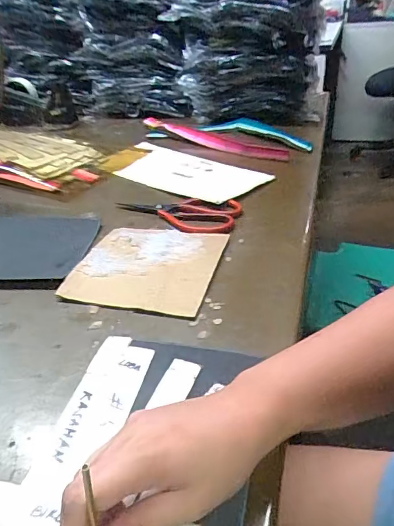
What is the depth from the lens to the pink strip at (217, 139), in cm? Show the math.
Edge pixels: (144, 125), (289, 158)
True size parallel to the image plane ≈ 29.1 cm
Size in the image = √((289 − 144)² + (158 − 125)²) = 149 px
Focal length ≈ 420 px
Depth = focal length × true size ÷ size in the image = 420 × 29.1 ÷ 149 = 82.0 cm
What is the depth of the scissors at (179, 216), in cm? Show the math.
Edge pixels: (117, 206), (241, 206)
True size parallel to the image plane ≈ 17.3 cm
Size in the image = 241 − 117 = 124 px
Depth = focal length × true size ÷ size in the image = 420 × 17.3 ÷ 124 = 58.6 cm
